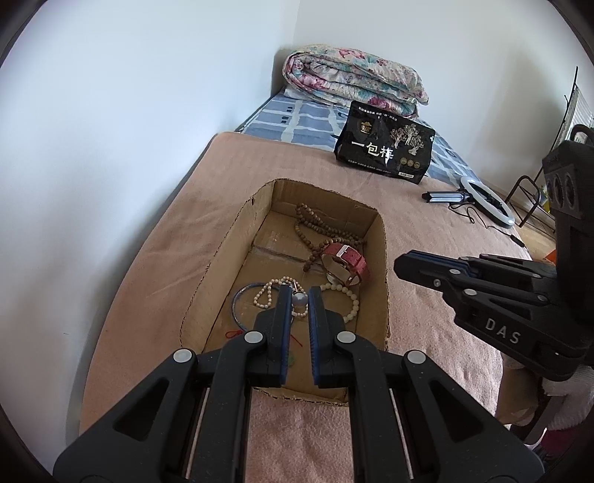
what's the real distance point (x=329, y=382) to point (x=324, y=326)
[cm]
It's about 2.5 centimetres.
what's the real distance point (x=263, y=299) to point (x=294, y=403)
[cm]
It's about 12.3 centimetres.
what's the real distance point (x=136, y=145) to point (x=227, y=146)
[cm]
It's about 25.6 centimetres.
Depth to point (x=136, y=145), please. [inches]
The depth is 9.3 inches.
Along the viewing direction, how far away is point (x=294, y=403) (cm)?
Point (x=294, y=403) sits about 18.2 centimetres away.
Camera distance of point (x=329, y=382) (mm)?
That's 67 millimetres.
